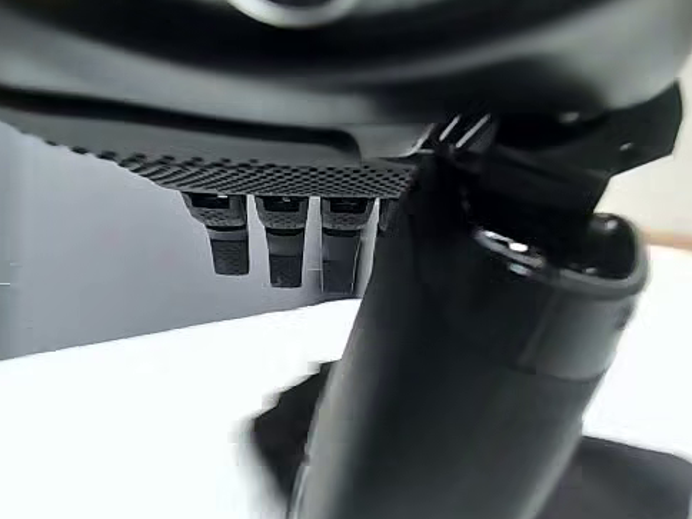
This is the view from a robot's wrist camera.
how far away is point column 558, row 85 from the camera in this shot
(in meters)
I'd estimate 0.060 m.

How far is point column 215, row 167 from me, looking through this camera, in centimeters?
About 8.0 cm from the camera.

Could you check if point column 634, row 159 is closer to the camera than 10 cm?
yep

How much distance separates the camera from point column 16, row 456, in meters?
Point column 16, row 456 sits about 0.272 m away.

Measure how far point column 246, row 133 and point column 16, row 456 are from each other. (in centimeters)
roughly 32.7 cm

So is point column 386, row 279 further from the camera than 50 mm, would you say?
yep

